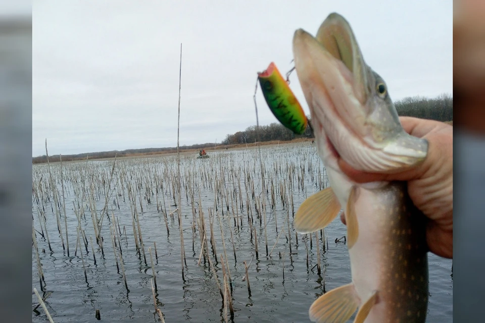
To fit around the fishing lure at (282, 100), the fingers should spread 0.02 meters.
